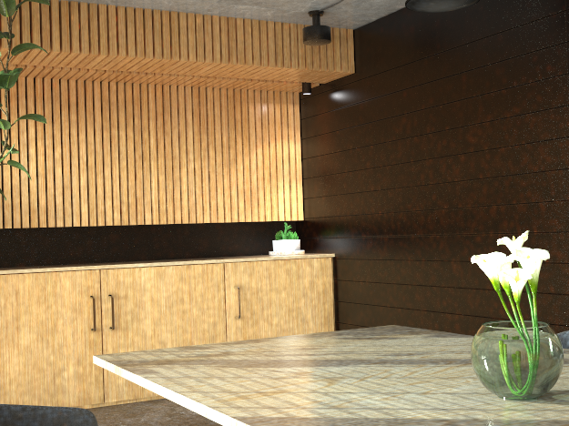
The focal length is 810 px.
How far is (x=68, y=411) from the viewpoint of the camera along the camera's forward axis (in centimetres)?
314

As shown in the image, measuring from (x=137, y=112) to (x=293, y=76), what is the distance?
5.30ft

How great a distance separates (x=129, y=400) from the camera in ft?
24.2

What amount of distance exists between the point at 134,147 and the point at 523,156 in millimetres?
3905

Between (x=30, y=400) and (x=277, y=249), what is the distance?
9.70ft

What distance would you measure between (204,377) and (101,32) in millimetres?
4361

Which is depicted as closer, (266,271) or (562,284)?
(562,284)

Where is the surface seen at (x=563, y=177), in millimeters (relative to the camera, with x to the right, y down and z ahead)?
(1954, -246, 5692)

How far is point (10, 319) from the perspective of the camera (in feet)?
22.6

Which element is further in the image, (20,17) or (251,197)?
(251,197)

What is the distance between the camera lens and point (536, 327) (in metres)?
2.57

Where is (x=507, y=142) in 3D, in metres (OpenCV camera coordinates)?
(1.70, -0.54, 6.17)

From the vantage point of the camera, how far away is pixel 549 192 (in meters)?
5.81

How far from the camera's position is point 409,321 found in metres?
7.30

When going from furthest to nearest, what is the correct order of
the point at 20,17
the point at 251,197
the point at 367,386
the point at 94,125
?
1. the point at 251,197
2. the point at 94,125
3. the point at 20,17
4. the point at 367,386

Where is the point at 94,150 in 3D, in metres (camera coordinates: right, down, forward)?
(-1.86, -0.61, 7.88)

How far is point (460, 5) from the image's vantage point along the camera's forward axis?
5629mm

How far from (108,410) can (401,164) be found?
3.41 metres

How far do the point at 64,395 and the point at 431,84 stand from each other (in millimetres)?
4190

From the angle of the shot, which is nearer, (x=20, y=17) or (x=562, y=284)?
(x=562, y=284)

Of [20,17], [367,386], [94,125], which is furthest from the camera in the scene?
[94,125]

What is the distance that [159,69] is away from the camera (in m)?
7.48

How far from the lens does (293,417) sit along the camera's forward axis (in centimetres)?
248
